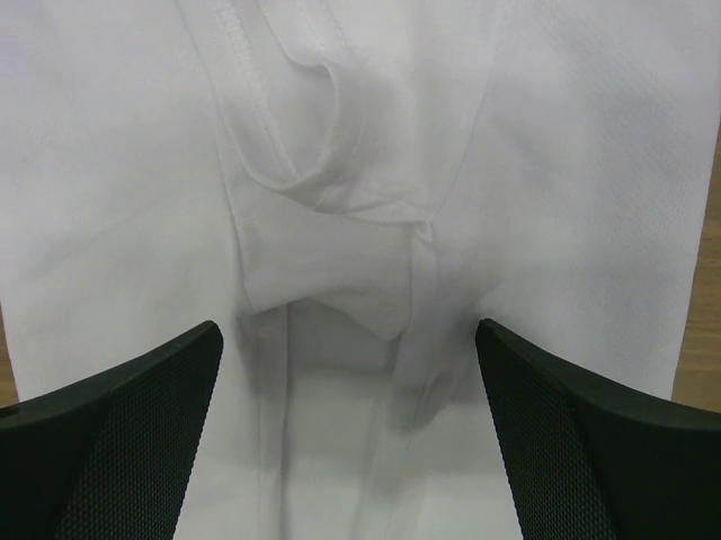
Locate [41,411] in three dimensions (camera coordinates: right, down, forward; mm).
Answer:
(-57, 24, 77)

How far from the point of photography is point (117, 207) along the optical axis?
0.518ft

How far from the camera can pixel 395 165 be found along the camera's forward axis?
0.477 ft

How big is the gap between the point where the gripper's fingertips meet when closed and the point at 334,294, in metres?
0.014

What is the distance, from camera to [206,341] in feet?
0.448

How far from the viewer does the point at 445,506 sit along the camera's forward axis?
16.8cm

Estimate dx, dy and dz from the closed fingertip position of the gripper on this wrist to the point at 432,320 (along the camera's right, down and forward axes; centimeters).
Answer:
(3.0, -0.3, 0.5)

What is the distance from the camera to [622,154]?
0.138 meters

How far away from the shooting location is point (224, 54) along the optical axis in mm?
144

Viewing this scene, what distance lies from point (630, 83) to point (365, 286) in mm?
104

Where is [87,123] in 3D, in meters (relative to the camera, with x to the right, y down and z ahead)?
(-0.097, -0.052, 0.153)

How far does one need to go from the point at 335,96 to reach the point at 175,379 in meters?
0.098

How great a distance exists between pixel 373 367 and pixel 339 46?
0.109m

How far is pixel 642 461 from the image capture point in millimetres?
60

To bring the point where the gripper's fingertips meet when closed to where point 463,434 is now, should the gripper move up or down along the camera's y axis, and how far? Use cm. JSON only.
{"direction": "down", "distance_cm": 4.0}

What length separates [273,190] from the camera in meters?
0.151

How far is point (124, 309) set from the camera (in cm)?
16.5

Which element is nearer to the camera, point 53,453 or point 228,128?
point 53,453

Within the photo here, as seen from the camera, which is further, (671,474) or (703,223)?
(703,223)

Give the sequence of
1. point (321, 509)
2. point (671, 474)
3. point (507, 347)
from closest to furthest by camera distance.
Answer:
point (671, 474)
point (507, 347)
point (321, 509)

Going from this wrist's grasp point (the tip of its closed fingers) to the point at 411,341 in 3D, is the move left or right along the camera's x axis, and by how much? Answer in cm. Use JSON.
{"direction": "right", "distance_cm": 2.3}

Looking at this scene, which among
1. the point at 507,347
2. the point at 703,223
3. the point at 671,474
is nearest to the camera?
the point at 671,474

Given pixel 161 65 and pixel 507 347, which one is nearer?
pixel 507 347

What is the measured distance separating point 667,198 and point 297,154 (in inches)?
4.72

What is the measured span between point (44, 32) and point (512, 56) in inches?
6.11

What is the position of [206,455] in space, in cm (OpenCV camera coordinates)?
(-6.2, 7.3, 17.4)

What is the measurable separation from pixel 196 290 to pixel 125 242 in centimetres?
3.1
